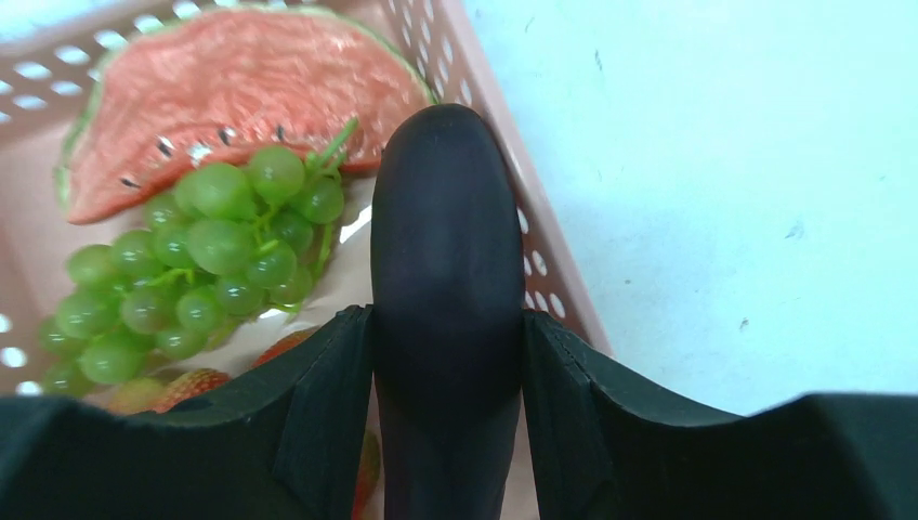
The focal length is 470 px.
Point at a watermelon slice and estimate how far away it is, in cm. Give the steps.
Pixel: (247, 78)
Edges: (70, 131), (410, 67)
Apparent size = sqrt((410 - 70)^2 + (131 - 67)^2) = 346 px
Actual size: about 13.2 cm
Depth = focal length * actual size / apparent size = 470 * 13.2 / 346 = 17.9 cm
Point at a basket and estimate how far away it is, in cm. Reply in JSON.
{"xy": [49, 75], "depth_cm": 17.1}
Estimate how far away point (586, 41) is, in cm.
23.3
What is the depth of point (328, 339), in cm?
11.1
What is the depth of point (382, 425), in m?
0.143
